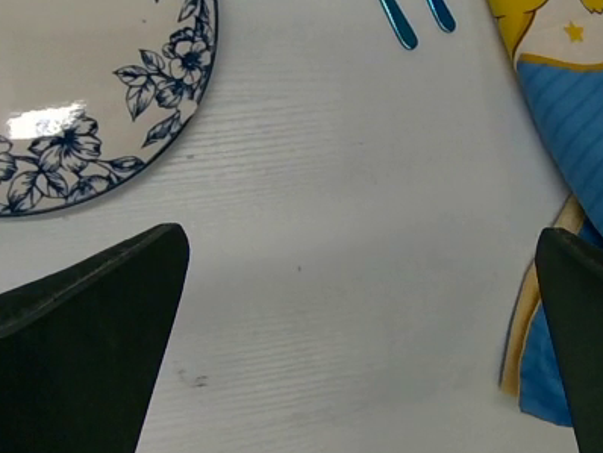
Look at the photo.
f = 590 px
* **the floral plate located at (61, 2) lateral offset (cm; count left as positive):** 17.7
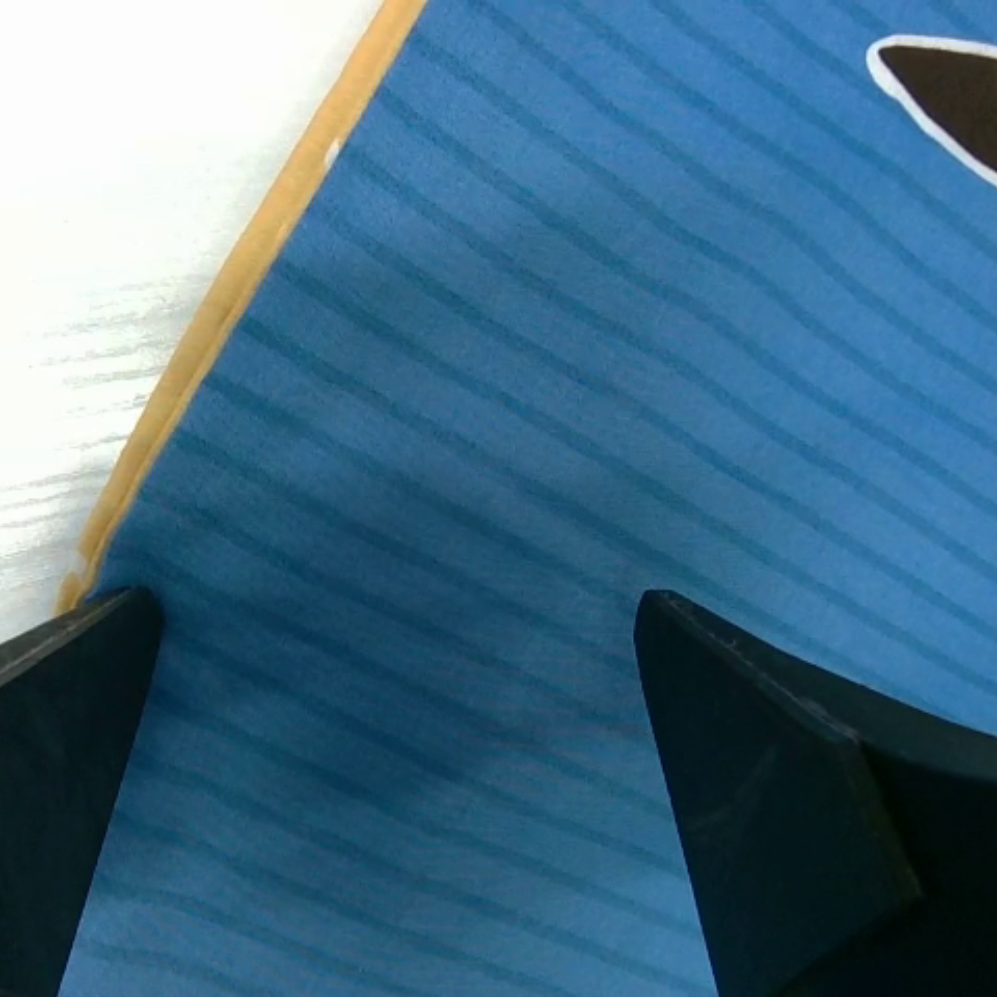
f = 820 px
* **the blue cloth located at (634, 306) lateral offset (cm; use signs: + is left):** -4.6
